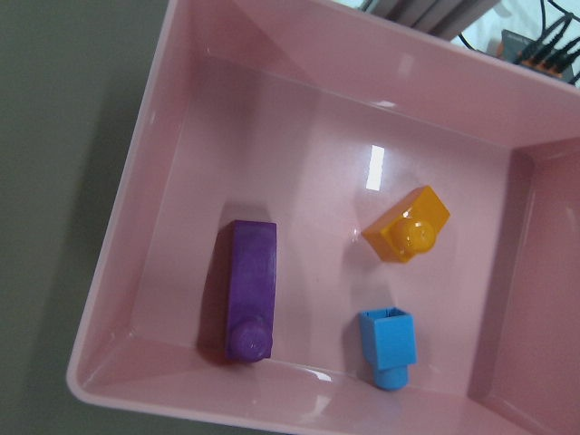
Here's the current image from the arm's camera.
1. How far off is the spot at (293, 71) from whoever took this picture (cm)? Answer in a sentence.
The spot at (293, 71) lies at roughly 32.6cm from the camera.
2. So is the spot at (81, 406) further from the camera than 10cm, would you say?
yes
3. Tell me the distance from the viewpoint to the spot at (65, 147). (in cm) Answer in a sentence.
The image puts the spot at (65, 147) at a depth of 30.5cm.
